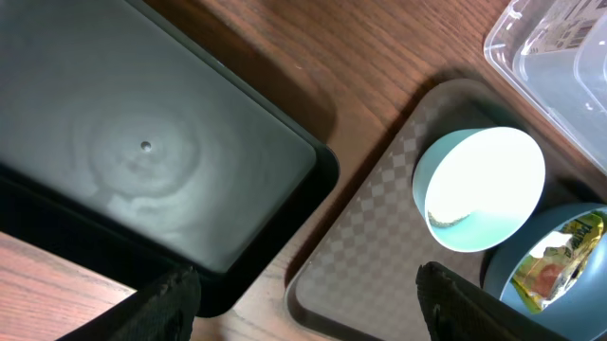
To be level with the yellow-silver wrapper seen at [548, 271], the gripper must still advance 17.4 cm.
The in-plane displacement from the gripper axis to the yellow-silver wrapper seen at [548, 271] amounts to 25.9 cm right and 16.7 cm down.
